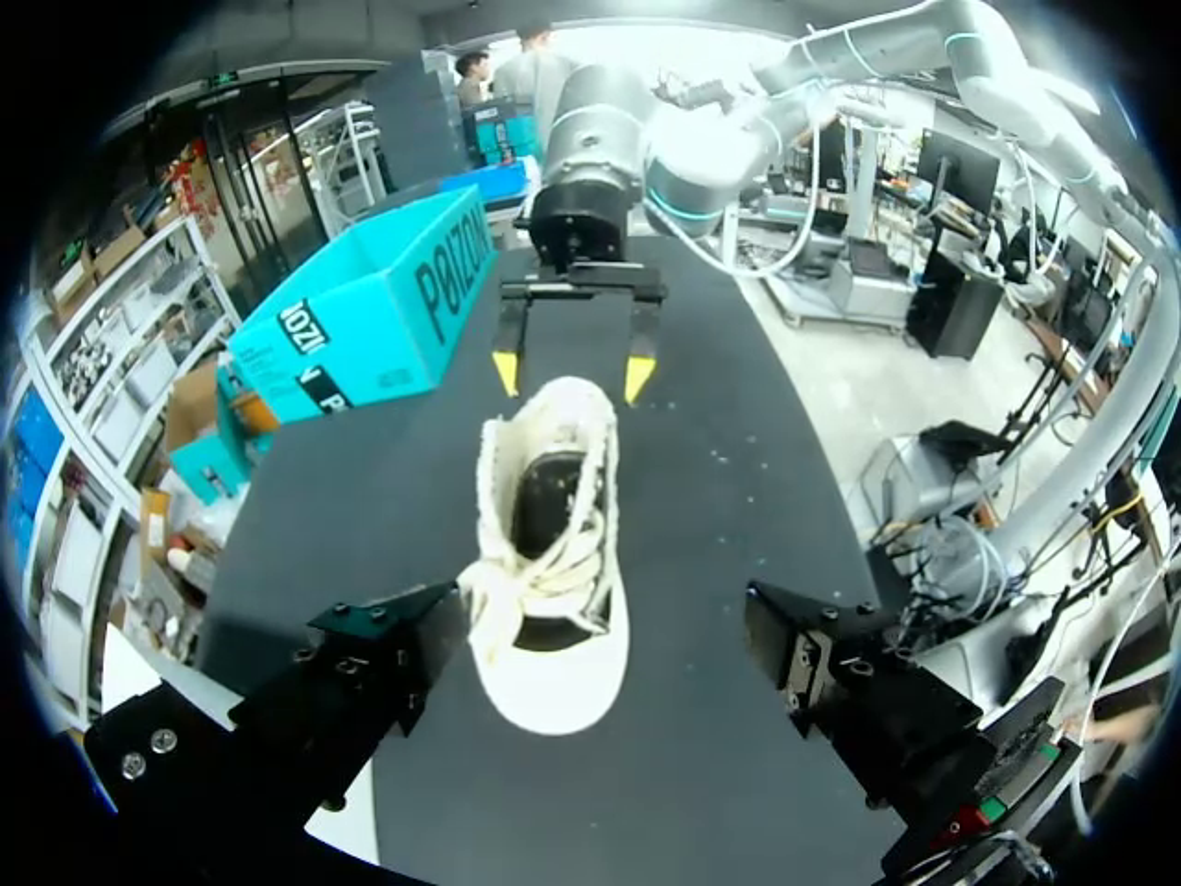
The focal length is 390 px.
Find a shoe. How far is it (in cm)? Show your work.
Position in the image: (543, 586)
Endpoints: (477, 562), (615, 553)
Apparent size = sqrt((615 - 477)^2 + (562 - 553)^2) = 138 px
Physical size: about 7.5 cm
Distance from the camera = focal length * physical size / apparent size = 390 * 7.5 / 138 = 21.2 cm
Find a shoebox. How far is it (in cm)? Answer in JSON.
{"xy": [362, 327], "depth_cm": 33.4}
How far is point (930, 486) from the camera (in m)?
0.737
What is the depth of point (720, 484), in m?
0.310
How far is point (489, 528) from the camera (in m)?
0.202
